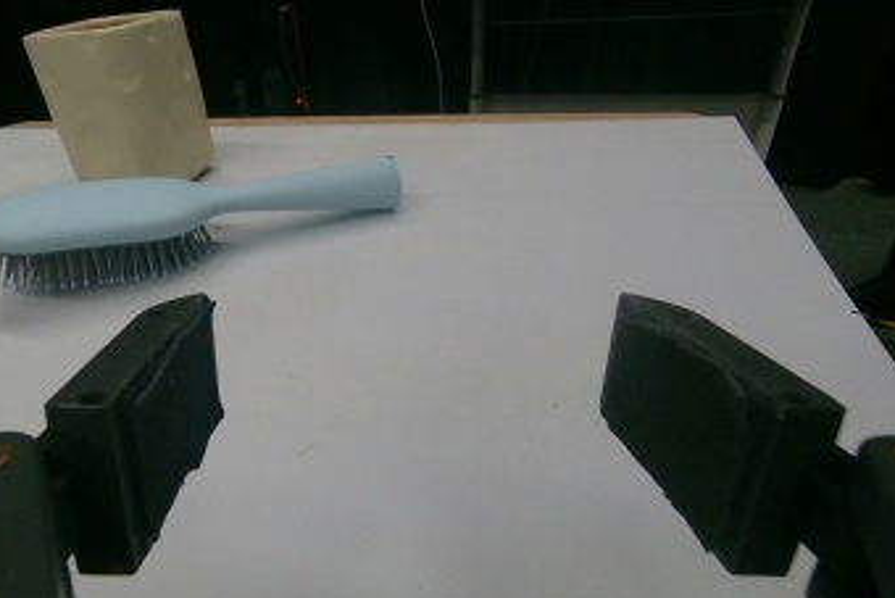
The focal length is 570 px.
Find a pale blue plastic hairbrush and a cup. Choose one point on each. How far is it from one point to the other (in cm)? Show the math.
Pale blue plastic hairbrush: at (93, 233), depth: about 26.7 cm
Cup: at (111, 61), depth: about 33.5 cm
Gap across the image: about 11.3 cm
Depth gap = 33.5 - 26.7 = 6.8 cm
Straight-line distance = sqrt(gap across the image^2 + depth gap^2) = sqrt(11.3^2 + 6.8^2) = 13.2 cm
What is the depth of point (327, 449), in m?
0.188
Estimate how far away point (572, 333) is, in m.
0.225
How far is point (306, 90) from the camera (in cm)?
189.8
